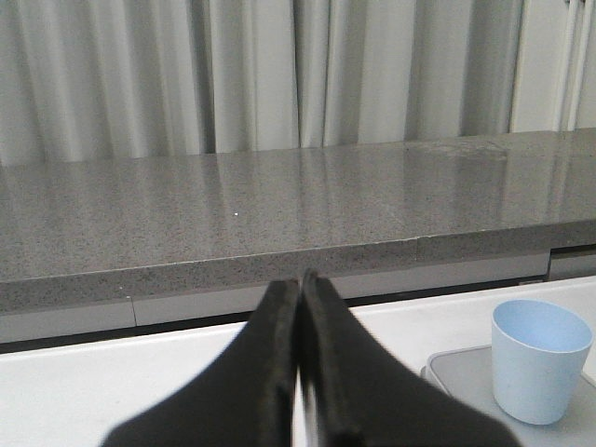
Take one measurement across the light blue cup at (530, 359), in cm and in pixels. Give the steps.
Physical span ≈ 10.0 cm
Opposite edges: (511, 414), (551, 303)
Apparent span = √((551 - 511)² + (414 - 303)²) = 118 px
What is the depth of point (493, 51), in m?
1.221
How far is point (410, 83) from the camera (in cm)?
120.1
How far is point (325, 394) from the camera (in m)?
0.072
